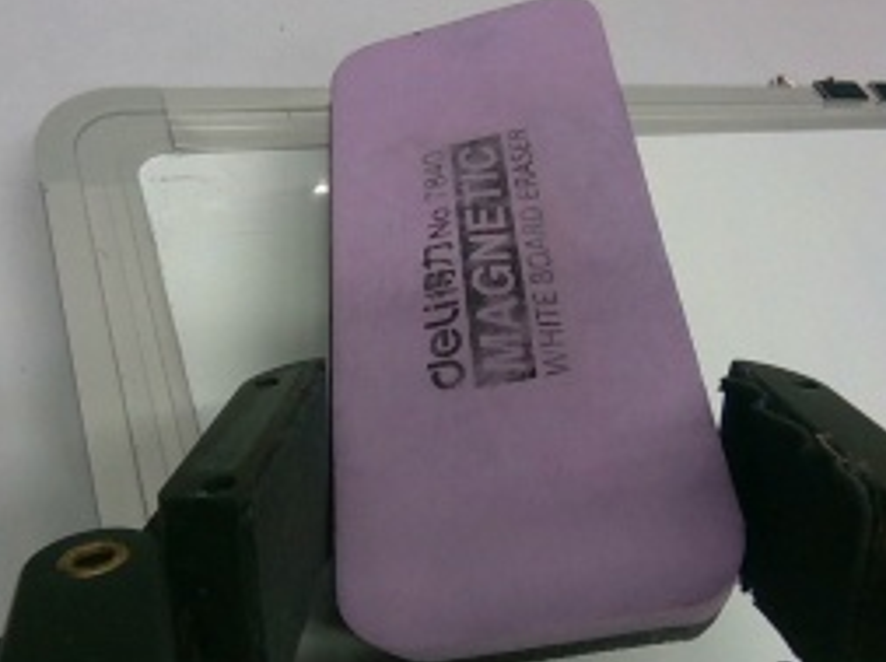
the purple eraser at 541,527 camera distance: 8.4 cm
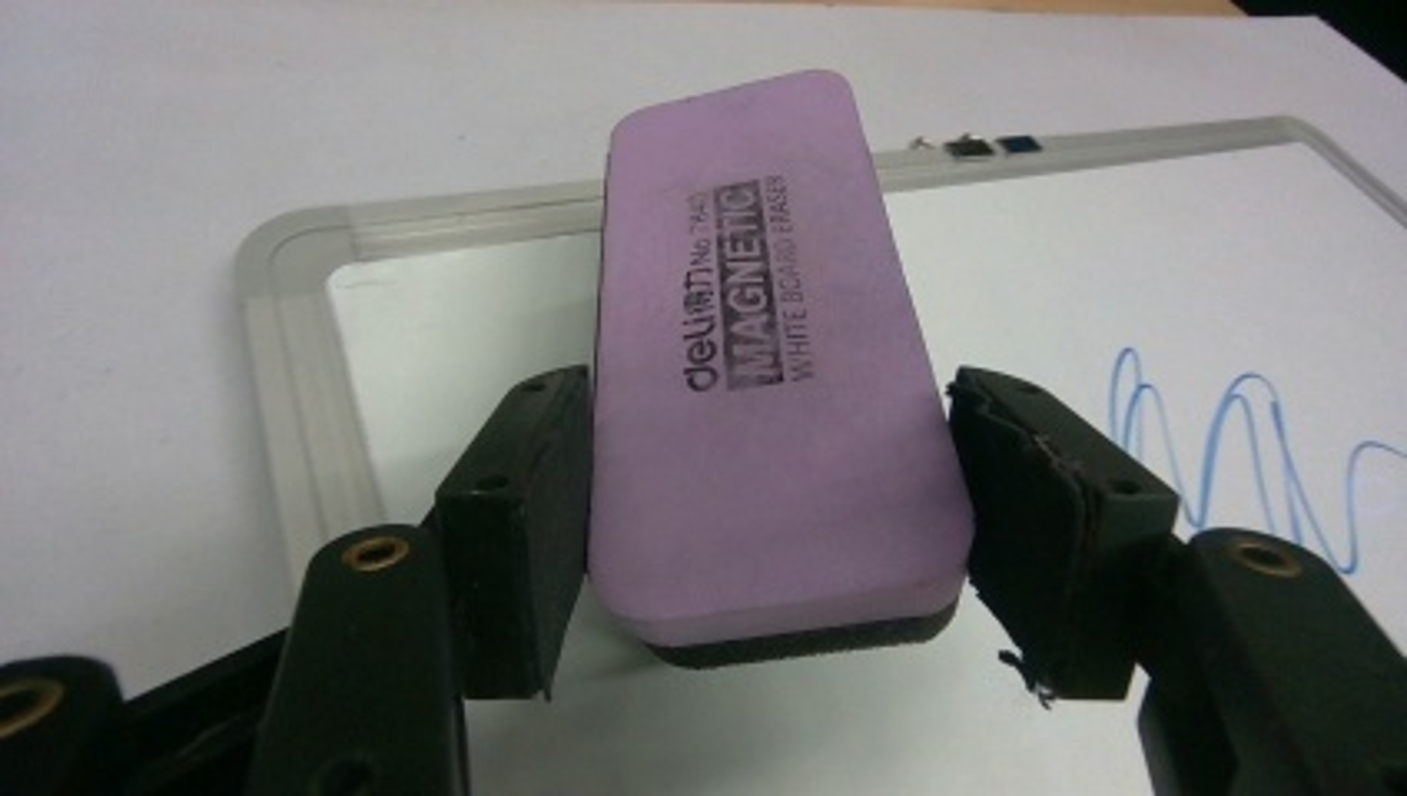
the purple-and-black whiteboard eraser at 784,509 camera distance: 8.3 cm
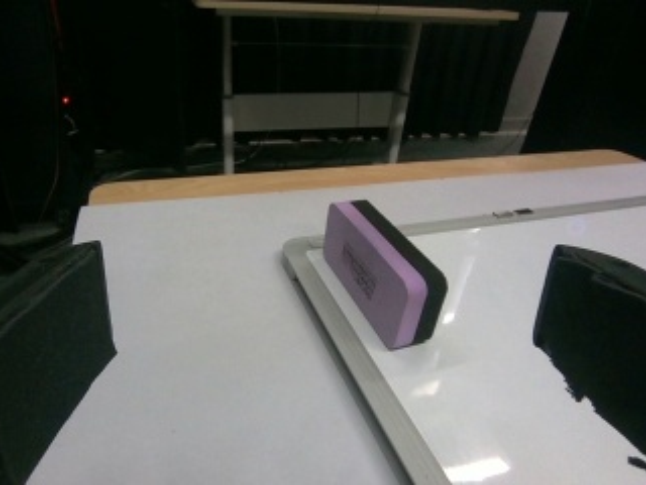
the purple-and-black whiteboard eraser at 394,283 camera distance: 25.2 cm
